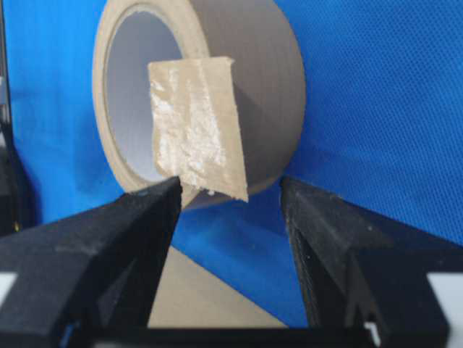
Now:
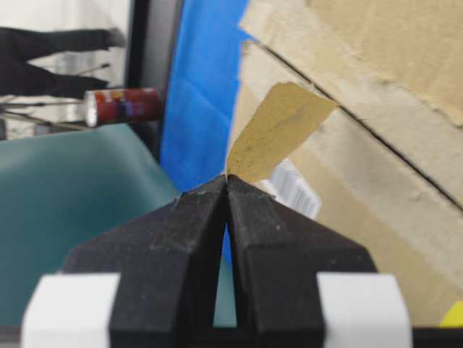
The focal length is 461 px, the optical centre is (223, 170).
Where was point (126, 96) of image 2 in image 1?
out of view
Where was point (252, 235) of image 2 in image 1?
on the gripper
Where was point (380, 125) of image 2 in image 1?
out of view
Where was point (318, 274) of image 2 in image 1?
on the gripper
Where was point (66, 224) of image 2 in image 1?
out of view
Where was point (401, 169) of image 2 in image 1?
out of view
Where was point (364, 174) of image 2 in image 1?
out of view
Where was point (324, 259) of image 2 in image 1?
on the gripper
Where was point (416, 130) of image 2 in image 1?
out of view
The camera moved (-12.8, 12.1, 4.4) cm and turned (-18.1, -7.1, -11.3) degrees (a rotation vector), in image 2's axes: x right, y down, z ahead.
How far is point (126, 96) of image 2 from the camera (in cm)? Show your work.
Match in image 1: out of view, so can't triangulate
Depth by eye ≈ 64.2 cm
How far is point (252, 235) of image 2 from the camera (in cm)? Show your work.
Match in image 1: it moves with the camera, so can't triangulate
Depth by eye ≈ 8.2 cm
